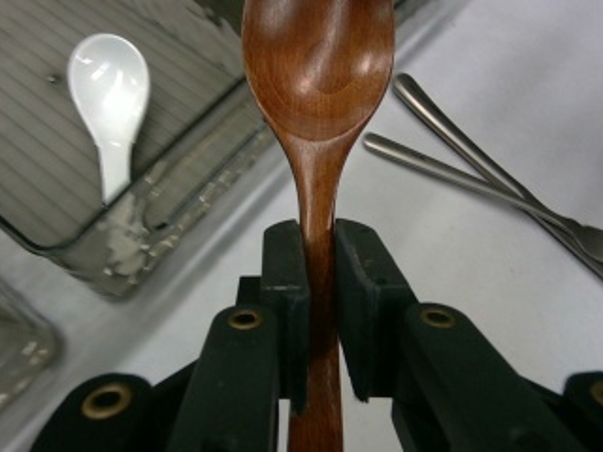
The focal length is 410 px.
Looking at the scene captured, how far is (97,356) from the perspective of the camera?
18.4cm

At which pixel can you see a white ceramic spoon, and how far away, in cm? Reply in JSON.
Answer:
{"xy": [108, 96], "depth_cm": 21.8}

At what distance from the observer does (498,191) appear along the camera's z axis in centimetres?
24.4

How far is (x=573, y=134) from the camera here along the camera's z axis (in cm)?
27.8

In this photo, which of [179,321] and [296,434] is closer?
[296,434]

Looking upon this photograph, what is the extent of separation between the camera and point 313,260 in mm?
91

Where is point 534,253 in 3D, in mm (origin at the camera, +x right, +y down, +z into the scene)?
(132, 15, 237)

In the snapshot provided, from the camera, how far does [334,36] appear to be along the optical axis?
0.10 meters

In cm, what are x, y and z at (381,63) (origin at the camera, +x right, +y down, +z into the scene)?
(1.8, -3.8, 9.5)

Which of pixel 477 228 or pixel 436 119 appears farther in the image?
pixel 436 119

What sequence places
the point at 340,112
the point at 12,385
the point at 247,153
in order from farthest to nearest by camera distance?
the point at 247,153 > the point at 12,385 > the point at 340,112

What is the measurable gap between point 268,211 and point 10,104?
0.535ft

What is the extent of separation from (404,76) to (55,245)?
231mm

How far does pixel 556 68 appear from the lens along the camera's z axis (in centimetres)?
30.2

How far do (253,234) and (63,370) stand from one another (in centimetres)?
11.0

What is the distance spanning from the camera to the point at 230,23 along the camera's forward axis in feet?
0.89

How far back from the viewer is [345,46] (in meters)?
0.10

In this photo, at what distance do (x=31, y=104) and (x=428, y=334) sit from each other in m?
0.26
